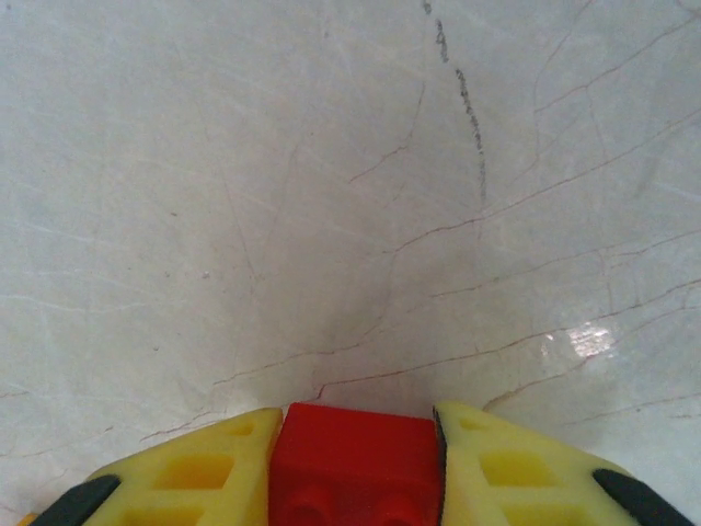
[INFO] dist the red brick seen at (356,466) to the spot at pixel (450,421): 19 mm.
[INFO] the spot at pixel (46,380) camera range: 107 mm.
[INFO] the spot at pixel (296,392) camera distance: 96 mm.
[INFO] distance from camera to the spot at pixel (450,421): 80 mm.
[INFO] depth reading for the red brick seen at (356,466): 75 mm.
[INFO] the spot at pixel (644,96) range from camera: 70 mm.
